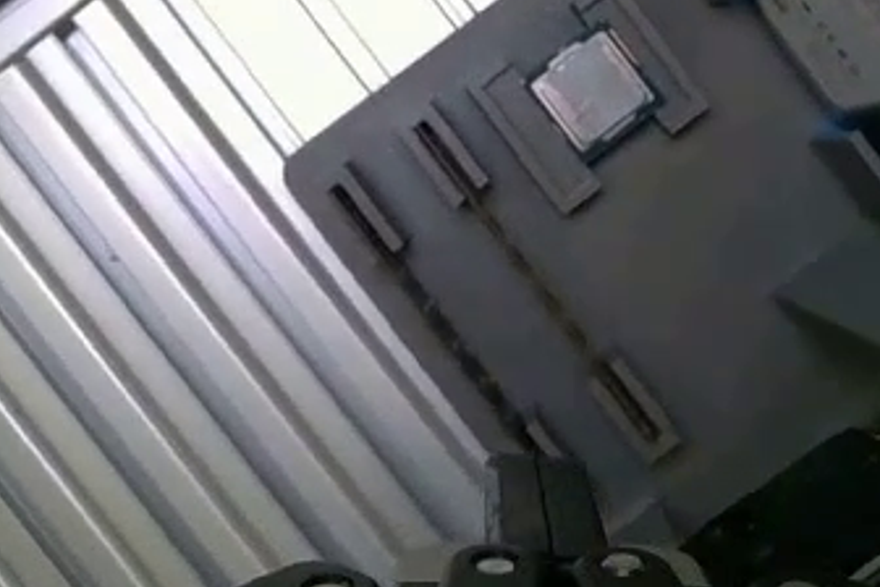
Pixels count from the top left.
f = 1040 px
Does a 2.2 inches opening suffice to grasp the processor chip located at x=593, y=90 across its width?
yes
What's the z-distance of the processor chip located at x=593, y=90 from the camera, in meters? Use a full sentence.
The camera is separated from the processor chip located at x=593, y=90 by 0.357 meters.
